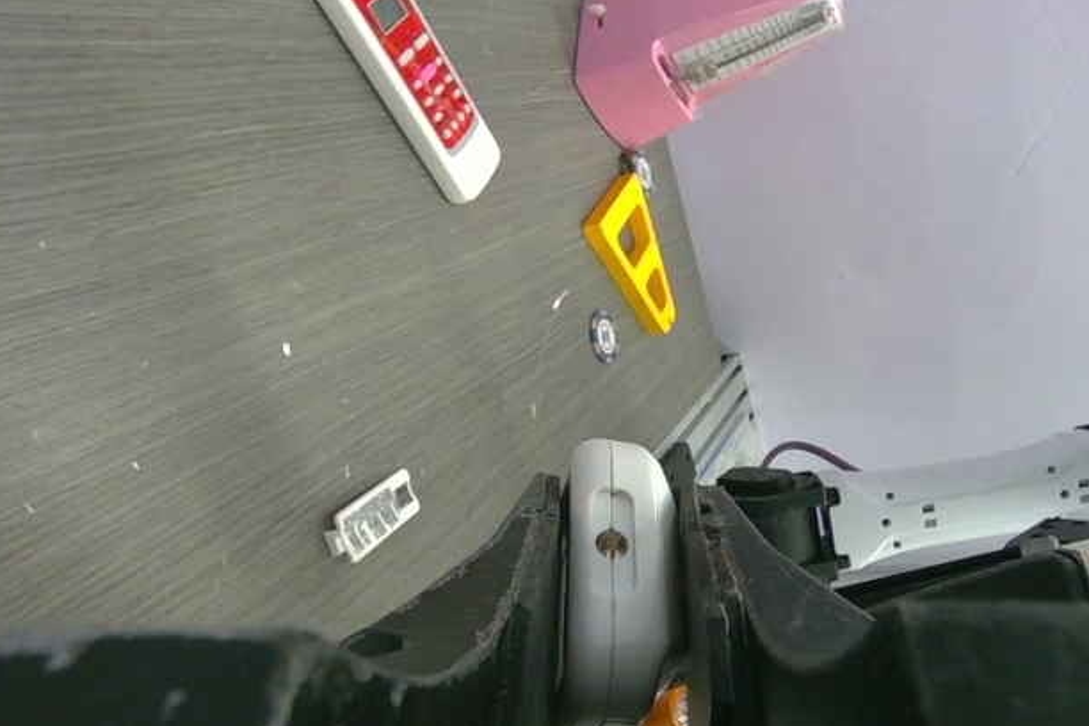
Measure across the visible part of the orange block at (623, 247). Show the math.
Actual span ≈ 12.0 cm
Endpoints: (608, 191), (646, 330)
Span in pixels = √((646 − 608)² + (330 − 191)²) = 144 px
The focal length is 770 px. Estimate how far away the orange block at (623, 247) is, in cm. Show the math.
Distance = focal length × actual span / span in pixels = 770 × 12.0 / 144 = 64.2 cm
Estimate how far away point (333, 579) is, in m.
0.34
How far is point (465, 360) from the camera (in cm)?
44.0
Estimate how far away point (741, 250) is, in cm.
81.6
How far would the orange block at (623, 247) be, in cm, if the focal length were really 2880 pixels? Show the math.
Distance = focal length × actual span / span in pixels = 2880 × 12.0 / 144 = 240.0 cm
